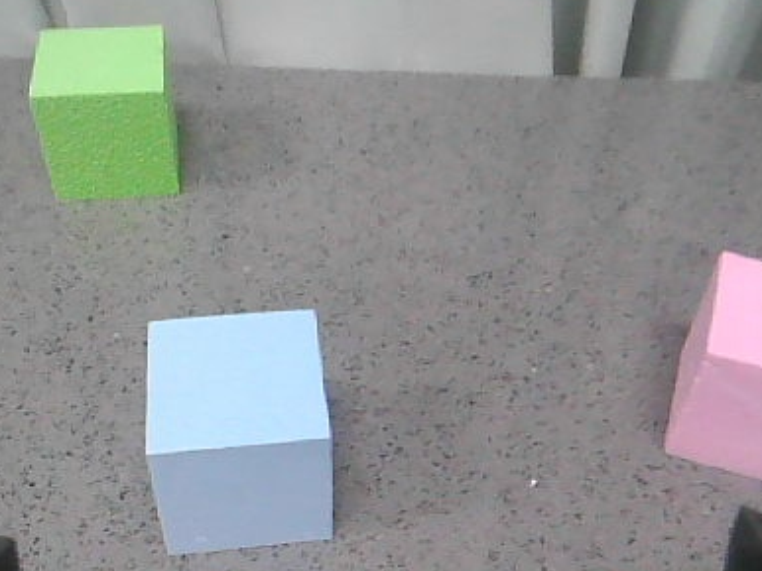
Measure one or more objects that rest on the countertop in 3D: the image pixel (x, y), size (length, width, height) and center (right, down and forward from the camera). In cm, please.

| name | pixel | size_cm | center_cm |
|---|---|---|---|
| light blue cube | [239, 424] | [6.0, 5.8, 6.1] | [-5.0, 5.5, 34.4] |

